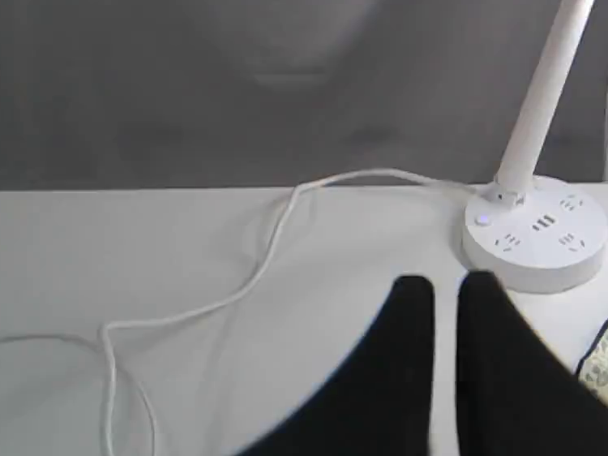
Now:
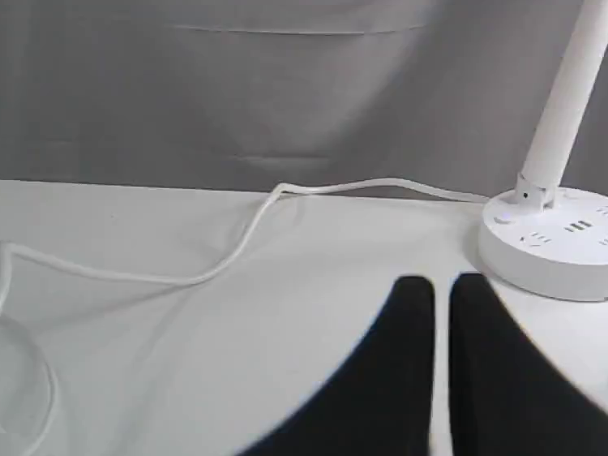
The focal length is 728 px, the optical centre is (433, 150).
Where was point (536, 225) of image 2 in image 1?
[508, 225]
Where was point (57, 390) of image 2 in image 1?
[153, 415]
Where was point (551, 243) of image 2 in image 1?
[520, 246]
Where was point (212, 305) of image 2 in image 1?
[254, 319]
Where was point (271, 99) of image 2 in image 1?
[268, 18]
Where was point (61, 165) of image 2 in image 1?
[78, 87]
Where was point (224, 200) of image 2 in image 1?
[248, 199]
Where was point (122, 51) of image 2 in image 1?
out of view
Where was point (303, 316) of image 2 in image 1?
[326, 325]
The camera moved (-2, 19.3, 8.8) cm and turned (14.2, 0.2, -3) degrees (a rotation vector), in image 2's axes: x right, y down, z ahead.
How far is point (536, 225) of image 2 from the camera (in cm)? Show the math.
In image 1: (508, 225)
Lens distortion: small
With the camera's turn undone = (508, 225) rotated by (-14.2, -0.2, 3) degrees = (501, 420)
Shift in y = 420 - 225 = 195 px
Pixels from centre = 420 - 150 = 270 px
Depth = (focal length · move down - pixels from centre · move ahead) / shift = (728 · 19.3 - 270 · 8.8) / 195 = (14050.4 - 2376) / 195 = 11674.4 / 195 = 59.9 cm
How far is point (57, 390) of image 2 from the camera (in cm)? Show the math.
In image 1: (153, 415)
Lens distortion: small
With the camera's turn undone = (153, 415) rotated by (-14.2, -0.2, 3) degrees = (92, 627)
Shift in y = 627 - 390 = 237 px
Pixels from centre = 627 - 150 = 477 px
Depth = (focal length · move down - pixels from centre · move ahead) / shift = (728 · 19.3 - 477 · 8.8) / 237 = (14050.4 - 4197.6) / 237 = 9852.8 / 237 = 41.6 cm
